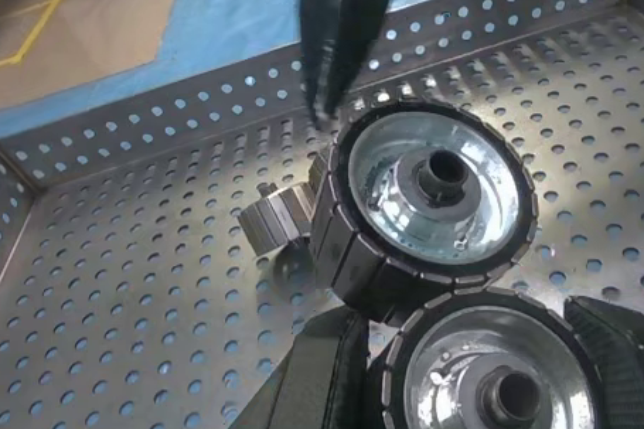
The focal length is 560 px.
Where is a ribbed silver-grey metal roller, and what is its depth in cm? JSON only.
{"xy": [426, 206], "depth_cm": 9.2}
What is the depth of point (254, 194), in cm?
28.7
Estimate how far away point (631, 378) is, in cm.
8.0
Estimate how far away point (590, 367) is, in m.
0.090
